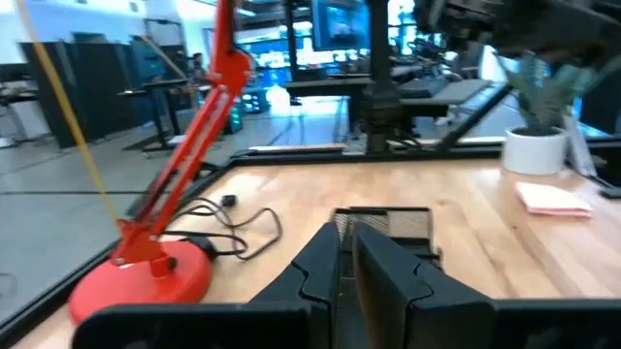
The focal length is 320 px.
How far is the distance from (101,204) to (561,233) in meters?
3.36

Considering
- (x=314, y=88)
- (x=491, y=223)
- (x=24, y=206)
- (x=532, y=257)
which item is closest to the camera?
(x=532, y=257)

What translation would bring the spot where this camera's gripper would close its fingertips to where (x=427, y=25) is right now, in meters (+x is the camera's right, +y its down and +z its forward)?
(0.096, -0.161, 0.180)

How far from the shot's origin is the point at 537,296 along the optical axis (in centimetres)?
30.8

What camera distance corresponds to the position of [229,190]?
647 mm

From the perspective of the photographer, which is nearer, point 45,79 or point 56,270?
point 56,270

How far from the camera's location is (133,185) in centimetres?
319.0

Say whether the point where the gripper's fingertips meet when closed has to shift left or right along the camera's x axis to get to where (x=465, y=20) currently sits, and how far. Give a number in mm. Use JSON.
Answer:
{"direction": "right", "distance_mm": 133}

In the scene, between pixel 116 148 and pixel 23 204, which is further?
pixel 116 148

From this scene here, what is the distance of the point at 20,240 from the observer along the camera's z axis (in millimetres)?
2348

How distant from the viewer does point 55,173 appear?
3917 millimetres

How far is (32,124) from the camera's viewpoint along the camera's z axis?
192.37 inches

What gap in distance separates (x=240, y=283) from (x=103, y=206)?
3.03 m

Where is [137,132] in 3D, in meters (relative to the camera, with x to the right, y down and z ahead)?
(-2.980, -0.771, 5.299)

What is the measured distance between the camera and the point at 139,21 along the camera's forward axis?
192.07 inches

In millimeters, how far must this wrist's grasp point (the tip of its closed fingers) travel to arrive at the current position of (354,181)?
526

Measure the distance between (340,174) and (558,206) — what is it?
37.8 cm

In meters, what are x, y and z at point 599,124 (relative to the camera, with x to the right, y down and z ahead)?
(2.930, -0.544, 3.181)

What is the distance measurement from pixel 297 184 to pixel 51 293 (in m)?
0.41

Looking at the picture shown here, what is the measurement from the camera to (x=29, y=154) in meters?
4.86

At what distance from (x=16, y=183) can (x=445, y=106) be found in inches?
184.76

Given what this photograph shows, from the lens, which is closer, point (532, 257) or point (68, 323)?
point (68, 323)

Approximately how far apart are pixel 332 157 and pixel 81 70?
524.7 cm

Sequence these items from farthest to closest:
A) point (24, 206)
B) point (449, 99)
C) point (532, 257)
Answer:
point (24, 206)
point (449, 99)
point (532, 257)

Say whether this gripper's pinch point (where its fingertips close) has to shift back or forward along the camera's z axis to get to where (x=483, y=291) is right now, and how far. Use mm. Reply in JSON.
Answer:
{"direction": "forward", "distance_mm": 212}

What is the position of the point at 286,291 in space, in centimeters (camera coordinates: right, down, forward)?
(-0.5, 2.2, 6.1)

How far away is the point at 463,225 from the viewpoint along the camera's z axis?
442 mm
